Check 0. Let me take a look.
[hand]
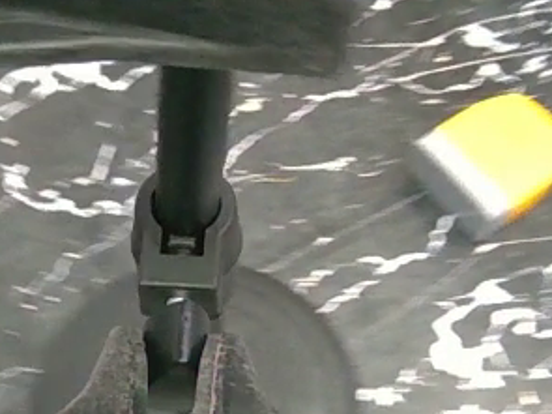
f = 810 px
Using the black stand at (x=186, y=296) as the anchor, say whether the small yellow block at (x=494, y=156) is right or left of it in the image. right
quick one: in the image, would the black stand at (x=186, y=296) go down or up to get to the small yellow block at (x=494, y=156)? up
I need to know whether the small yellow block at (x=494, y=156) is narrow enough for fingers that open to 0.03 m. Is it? no
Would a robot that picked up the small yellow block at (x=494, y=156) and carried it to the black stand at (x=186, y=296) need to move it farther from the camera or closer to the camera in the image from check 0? closer
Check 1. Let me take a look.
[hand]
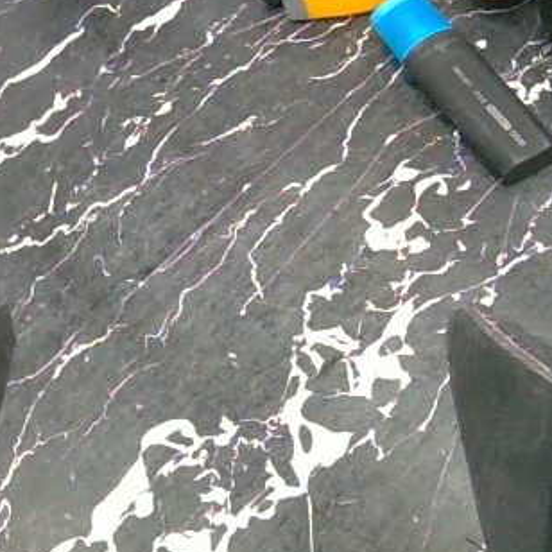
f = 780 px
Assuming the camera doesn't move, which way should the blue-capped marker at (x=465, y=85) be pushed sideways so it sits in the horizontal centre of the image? left
